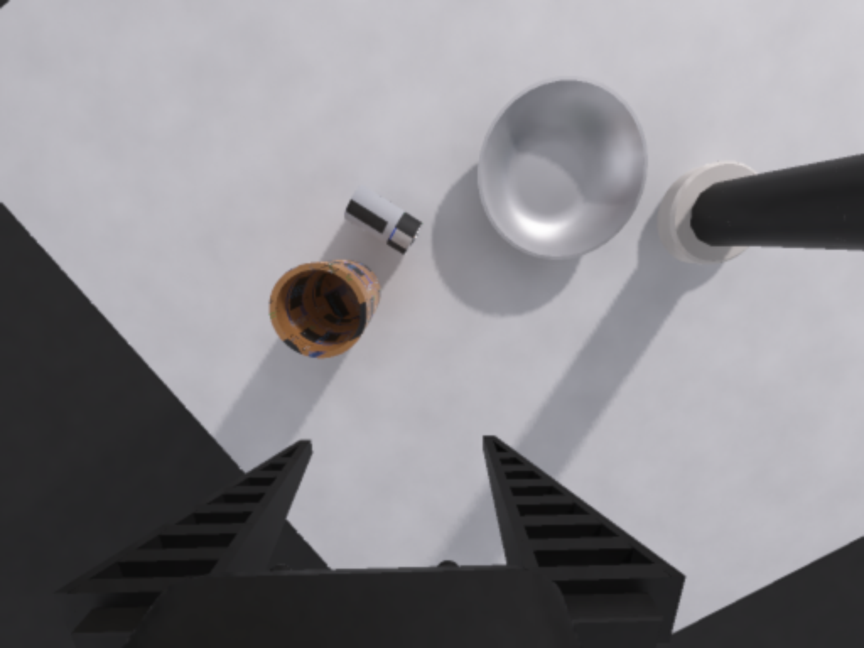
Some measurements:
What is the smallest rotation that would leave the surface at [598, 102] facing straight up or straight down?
56 degrees
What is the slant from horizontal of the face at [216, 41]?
0 degrees
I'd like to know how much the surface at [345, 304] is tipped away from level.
0 degrees
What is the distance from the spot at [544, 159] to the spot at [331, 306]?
0.238 m
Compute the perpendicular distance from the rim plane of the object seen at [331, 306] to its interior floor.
0.101 m
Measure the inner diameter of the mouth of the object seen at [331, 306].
0.057 m
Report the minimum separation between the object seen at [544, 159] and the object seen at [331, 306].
0.111 m
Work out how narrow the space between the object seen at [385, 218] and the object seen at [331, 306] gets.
0.027 m
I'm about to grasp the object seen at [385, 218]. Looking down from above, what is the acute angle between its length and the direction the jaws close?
33 degrees
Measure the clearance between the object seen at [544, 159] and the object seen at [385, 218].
0.053 m
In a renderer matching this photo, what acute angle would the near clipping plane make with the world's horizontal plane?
13 degrees
